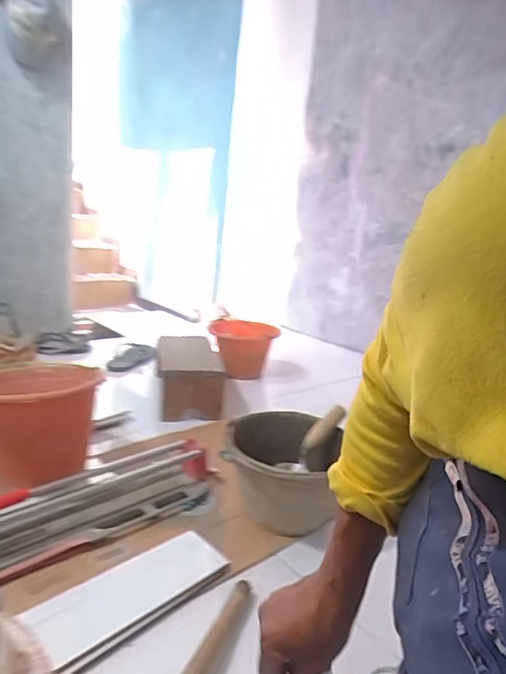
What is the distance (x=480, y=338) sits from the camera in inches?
7.58

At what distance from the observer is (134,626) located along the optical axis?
2.127ft

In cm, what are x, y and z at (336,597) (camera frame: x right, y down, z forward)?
(8.1, 25.1, 46.7)

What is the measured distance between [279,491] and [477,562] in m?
0.647

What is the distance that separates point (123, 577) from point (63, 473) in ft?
0.988

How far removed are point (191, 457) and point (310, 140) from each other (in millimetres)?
1923

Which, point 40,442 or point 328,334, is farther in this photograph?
point 328,334

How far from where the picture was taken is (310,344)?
2.254 meters

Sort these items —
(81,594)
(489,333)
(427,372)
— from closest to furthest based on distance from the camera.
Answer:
(489,333), (427,372), (81,594)

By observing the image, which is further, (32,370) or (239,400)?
(239,400)

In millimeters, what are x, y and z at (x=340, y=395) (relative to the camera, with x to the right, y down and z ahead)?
(308, 206, 1714)

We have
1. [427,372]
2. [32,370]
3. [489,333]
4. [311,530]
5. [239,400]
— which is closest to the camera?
[489,333]

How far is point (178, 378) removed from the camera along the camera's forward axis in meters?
1.271

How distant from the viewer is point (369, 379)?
1.402ft

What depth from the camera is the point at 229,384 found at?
1.611m

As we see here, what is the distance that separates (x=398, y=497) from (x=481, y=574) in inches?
9.13

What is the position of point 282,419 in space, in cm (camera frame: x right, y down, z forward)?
(6.0, 16.8, 98.9)

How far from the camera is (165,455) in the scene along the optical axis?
0.986 metres

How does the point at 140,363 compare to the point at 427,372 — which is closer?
the point at 427,372

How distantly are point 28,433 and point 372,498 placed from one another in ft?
2.185

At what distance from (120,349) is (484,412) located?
1.759 m

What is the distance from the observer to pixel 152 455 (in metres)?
0.966

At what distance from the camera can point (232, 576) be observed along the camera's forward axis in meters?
0.766
